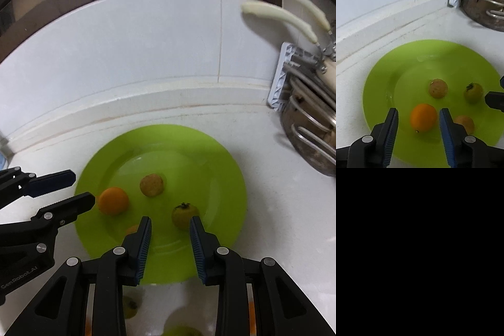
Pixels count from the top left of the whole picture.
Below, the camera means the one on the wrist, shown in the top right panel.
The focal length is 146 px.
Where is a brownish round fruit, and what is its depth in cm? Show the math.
Pixel: (438, 88)
Opposite edges: (438, 78), (438, 98)
Apparent size = 98 - 78 = 20 px
Real size ~ 2.9 cm
Depth = focal length * real size / apparent size = 146 * 2.9 / 20 = 21.2 cm
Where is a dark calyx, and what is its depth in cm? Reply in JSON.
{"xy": [469, 86], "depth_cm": 20.3}
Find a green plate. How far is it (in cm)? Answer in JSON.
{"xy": [420, 54], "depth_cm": 26.2}
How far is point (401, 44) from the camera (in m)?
0.299
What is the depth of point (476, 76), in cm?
23.6
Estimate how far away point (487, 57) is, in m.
0.281
